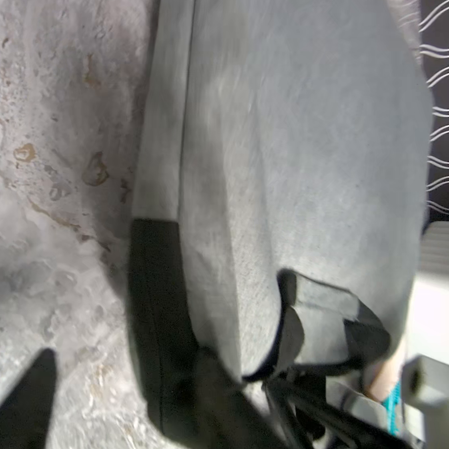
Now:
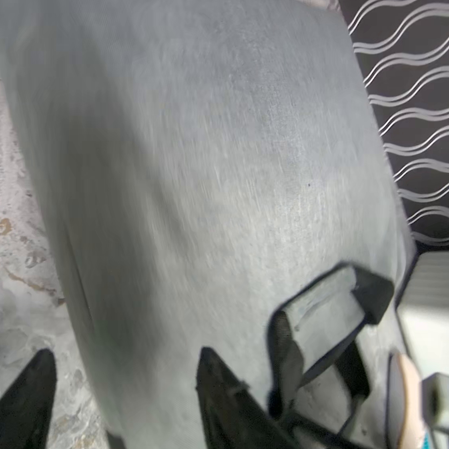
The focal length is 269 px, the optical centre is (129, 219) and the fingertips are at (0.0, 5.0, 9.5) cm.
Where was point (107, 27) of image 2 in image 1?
out of view
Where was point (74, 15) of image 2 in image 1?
out of view
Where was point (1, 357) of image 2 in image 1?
[25, 288]
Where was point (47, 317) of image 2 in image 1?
[71, 253]
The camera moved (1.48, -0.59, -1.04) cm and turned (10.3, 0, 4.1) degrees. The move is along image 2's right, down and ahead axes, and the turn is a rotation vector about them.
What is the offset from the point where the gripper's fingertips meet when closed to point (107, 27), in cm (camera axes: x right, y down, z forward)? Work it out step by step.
Same point in image 1: out of view, so can't triangulate
Estimated depth ≈ 12.9 cm
Right of the camera ≈ -1.1 cm
Down from the camera ≈ -8.6 cm
Offset = (right, down, depth) − fingertips = (-1.1, -8.6, 12.9) − (0.0, 5.0, 9.5) = (-1.1, -13.6, 3.4) cm
Would the fingertips close on that exact spot? no
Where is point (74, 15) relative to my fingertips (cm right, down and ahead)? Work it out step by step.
Same point in image 1: out of view, so can't triangulate
Estimated depth ≈ 13.5 cm
Right of the camera ≈ -2.8 cm
Down from the camera ≈ -9.6 cm
Offset = (right, down, depth) − fingertips = (-2.8, -9.6, 13.5) − (0.0, 5.0, 9.5) = (-2.8, -14.6, 4.0) cm
Would the fingertips close on that exact spot? no
